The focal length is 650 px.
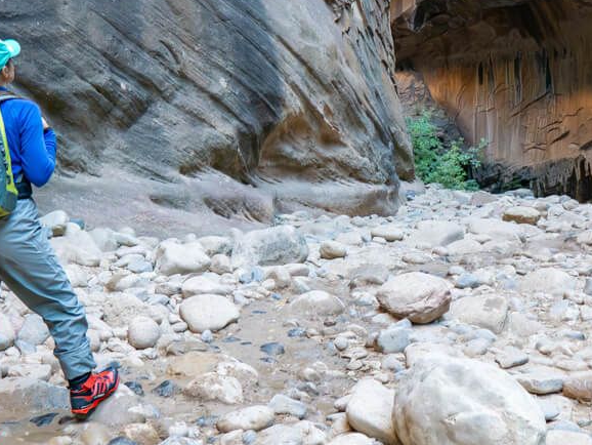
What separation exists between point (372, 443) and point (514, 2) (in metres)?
15.2

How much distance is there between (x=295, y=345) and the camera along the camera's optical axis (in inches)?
108

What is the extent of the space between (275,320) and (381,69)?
658 cm

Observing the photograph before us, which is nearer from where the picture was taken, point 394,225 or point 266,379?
point 266,379

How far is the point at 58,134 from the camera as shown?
456cm

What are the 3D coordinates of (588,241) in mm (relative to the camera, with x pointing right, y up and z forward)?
(2202, -143, 4737)

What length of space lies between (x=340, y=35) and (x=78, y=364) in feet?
18.8

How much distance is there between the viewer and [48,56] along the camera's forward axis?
4.53 metres

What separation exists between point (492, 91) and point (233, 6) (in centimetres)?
1454

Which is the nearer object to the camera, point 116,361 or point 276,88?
point 116,361

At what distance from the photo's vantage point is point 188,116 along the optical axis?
5208 millimetres

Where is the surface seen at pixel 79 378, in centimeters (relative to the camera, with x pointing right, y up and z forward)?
(-64, -47, 207)

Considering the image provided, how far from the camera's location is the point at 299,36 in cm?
605

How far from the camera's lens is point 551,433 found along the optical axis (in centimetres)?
181

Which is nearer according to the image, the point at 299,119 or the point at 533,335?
the point at 533,335

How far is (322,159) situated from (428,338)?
403 cm

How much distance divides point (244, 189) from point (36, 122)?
3.34 meters

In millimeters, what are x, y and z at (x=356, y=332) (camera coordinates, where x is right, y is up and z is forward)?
(268, -469, 2817)

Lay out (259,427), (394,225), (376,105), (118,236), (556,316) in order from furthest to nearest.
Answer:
(376,105) > (394,225) > (118,236) > (556,316) > (259,427)

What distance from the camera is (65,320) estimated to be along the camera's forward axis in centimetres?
208

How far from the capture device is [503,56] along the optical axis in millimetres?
17818

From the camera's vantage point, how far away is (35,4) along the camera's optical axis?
4.48 m

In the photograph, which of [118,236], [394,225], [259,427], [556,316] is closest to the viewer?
[259,427]
